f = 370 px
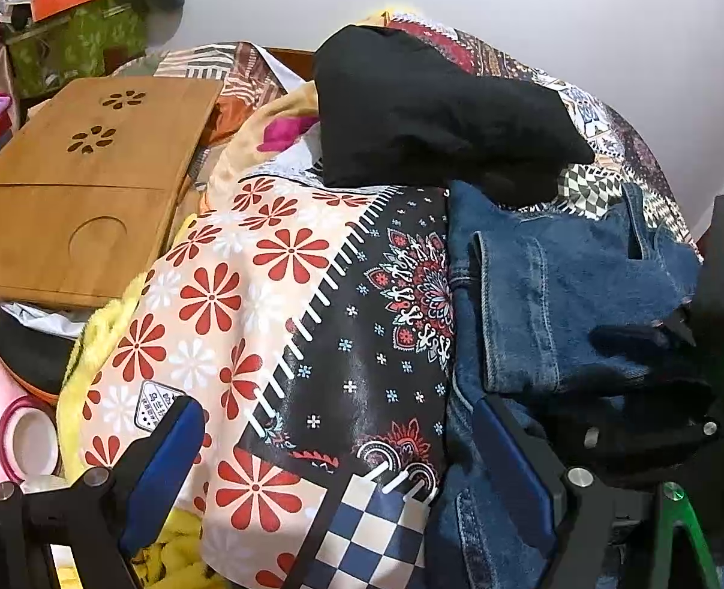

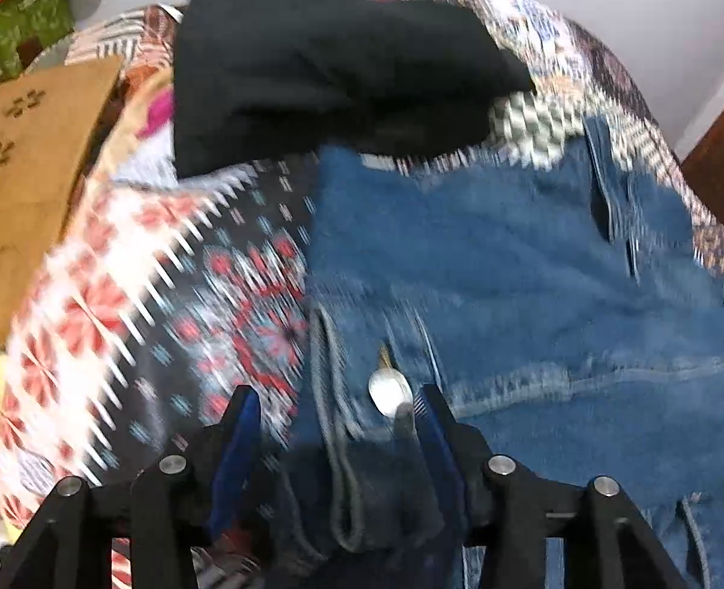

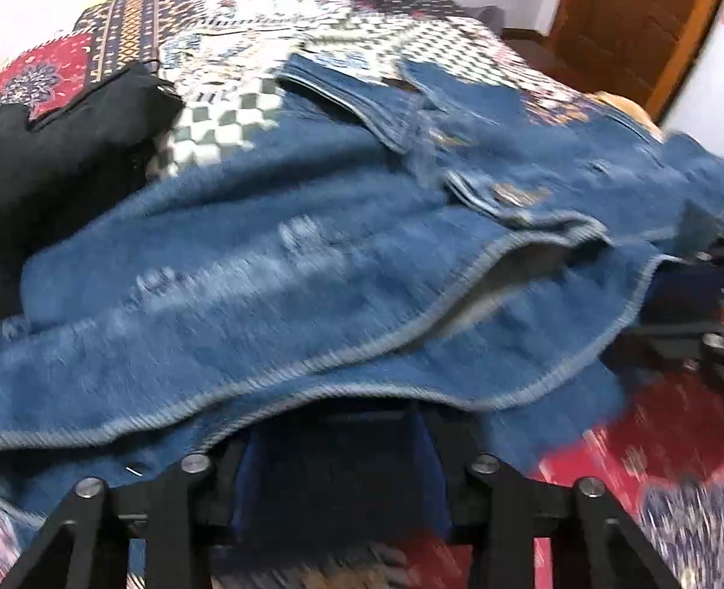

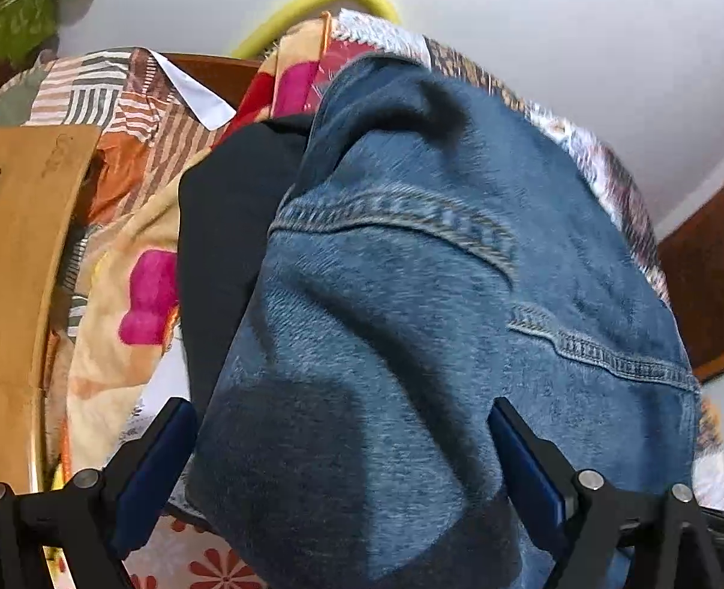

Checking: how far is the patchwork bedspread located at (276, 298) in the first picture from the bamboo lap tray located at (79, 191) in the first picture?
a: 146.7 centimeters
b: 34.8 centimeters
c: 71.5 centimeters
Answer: b: 34.8 centimeters
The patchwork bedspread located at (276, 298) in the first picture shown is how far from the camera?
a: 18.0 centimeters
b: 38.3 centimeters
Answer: a: 18.0 centimeters
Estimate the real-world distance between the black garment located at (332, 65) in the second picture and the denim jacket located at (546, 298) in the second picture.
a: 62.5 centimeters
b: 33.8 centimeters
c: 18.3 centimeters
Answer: c: 18.3 centimeters
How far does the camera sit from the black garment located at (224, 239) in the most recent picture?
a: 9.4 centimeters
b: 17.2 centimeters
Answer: b: 17.2 centimeters
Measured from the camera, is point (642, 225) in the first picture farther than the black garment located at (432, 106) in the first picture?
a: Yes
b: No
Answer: a: Yes
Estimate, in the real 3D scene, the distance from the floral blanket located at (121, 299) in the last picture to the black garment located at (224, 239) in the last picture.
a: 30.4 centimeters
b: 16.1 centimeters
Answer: b: 16.1 centimeters
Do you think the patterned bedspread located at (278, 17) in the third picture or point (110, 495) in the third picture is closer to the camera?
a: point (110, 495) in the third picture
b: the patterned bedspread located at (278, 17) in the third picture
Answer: a: point (110, 495) in the third picture
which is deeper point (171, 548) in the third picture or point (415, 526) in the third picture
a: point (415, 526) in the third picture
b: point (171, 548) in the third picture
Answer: a: point (415, 526) in the third picture
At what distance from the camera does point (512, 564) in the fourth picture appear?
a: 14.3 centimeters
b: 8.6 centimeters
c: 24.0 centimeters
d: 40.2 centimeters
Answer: b: 8.6 centimeters
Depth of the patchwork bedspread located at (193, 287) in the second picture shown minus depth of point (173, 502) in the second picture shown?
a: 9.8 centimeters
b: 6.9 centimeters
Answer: a: 9.8 centimeters
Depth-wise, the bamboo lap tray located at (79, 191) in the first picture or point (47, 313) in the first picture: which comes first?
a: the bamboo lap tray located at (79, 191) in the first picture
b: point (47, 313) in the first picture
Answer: b: point (47, 313) in the first picture
